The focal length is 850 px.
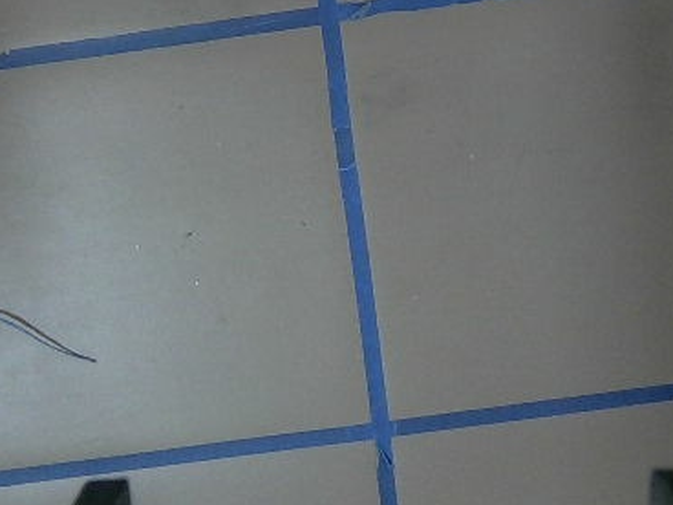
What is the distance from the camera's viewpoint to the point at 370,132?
467mm

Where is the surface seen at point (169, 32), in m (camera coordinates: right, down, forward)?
(-0.091, -0.120, 0.453)

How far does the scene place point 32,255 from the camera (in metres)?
0.479

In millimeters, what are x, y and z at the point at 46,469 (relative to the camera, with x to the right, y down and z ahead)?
(-170, 127, 508)

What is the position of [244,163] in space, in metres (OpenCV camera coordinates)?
(-0.051, -0.049, 0.470)

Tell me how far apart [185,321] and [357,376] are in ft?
0.341

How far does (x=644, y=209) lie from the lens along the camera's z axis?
1.572 feet

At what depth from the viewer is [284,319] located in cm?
49.0

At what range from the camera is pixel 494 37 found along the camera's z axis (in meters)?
0.457

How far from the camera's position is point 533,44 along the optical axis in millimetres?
458

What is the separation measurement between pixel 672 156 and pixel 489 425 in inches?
7.29

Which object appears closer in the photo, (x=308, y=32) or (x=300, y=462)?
(x=308, y=32)

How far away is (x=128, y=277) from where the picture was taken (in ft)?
1.585

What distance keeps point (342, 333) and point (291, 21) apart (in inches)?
7.03

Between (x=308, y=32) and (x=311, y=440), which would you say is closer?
(x=308, y=32)

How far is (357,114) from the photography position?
465mm

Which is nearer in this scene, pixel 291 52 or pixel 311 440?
pixel 291 52

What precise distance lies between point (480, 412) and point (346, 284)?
0.109 meters

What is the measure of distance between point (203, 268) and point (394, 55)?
159mm

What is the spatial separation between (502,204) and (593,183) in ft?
0.170

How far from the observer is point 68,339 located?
0.491 m
